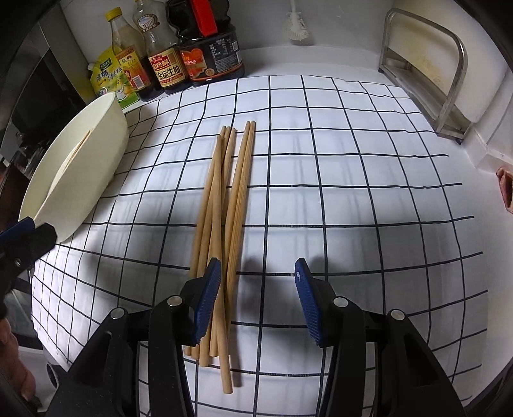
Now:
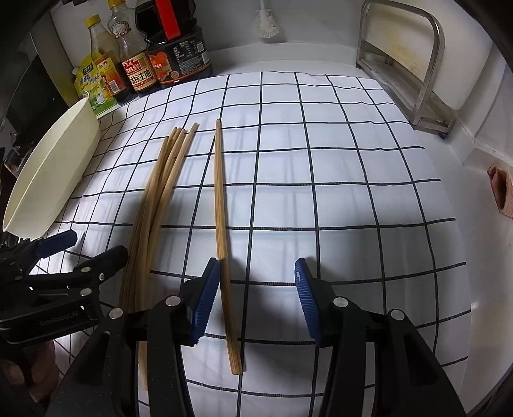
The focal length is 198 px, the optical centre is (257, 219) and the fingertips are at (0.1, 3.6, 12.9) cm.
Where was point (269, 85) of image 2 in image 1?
[310, 89]
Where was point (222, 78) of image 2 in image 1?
[262, 79]
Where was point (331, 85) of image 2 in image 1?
[366, 92]
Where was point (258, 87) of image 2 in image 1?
[300, 90]
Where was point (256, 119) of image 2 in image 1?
[302, 123]
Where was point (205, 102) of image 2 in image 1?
[249, 101]
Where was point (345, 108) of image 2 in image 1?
[382, 117]
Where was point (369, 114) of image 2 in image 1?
[402, 123]
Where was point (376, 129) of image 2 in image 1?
[409, 138]
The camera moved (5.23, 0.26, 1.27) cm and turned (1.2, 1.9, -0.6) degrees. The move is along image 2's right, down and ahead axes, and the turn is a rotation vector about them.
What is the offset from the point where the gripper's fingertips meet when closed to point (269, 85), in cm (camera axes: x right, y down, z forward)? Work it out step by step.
Match in image 1: (310, 89)
Lens distortion: too large to triangulate
Estimated depth: about 21.2 cm
Right of the camera: about 1.5 cm
Down from the camera: about -17.2 cm
From the fingertips = (right, down, depth) - fingertips = (1.5, -17.2, 21.2) - (0.1, 3.6, 12.9) = (1.4, -20.8, 8.3) cm
Between the fingers? no
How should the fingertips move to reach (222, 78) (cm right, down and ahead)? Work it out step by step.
Match in image 1: (262, 79)
Lens distortion: too large to triangulate
Estimated depth: about 22.6 cm
Right of the camera: about -5.1 cm
Down from the camera: about -20.0 cm
From the fingertips = (right, down, depth) - fingertips = (-5.1, -20.0, 22.6) - (0.1, 3.6, 12.9) = (-5.2, -23.6, 9.7) cm
Between the fingers? no
